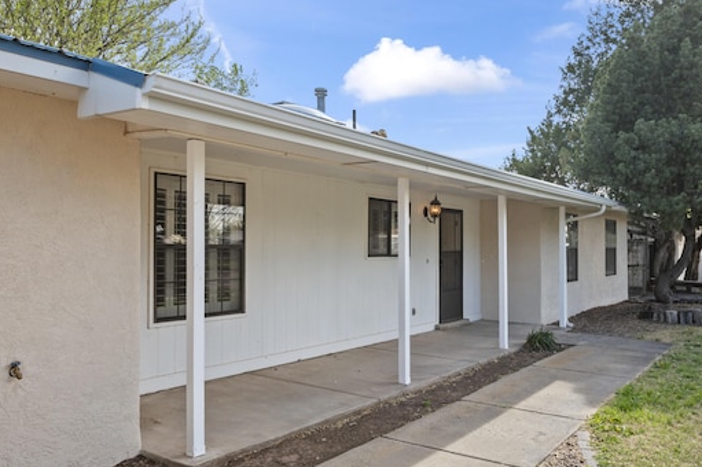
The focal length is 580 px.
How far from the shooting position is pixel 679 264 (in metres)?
13.0

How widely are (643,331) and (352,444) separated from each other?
759 centimetres

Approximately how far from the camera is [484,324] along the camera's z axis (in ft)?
34.6

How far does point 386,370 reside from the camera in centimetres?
685

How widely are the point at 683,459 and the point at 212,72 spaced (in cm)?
1665

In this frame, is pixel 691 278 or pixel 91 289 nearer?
pixel 91 289

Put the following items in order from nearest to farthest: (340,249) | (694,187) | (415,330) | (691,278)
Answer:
1. (340,249)
2. (415,330)
3. (694,187)
4. (691,278)

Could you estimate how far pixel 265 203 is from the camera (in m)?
6.80

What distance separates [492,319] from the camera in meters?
11.1

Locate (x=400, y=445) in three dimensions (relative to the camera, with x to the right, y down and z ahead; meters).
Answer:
(0.39, 1.66, 4.49)

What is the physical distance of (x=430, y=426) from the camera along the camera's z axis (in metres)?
4.96

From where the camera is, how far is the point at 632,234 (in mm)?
16739

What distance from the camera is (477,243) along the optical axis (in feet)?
36.5

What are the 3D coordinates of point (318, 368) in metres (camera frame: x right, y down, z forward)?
(-0.39, 1.62, 6.89)

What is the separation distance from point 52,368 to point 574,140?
21307 mm

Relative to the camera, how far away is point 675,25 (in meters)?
11.6

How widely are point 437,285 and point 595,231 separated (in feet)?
17.8

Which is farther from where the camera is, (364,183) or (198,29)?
(198,29)

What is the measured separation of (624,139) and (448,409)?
326 inches

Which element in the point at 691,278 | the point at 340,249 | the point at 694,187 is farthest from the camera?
the point at 691,278

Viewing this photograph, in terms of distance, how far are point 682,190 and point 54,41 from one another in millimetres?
14326

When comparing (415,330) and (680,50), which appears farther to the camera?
(680,50)

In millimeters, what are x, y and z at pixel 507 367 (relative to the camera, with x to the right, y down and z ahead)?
(2017, 1725, 7336)
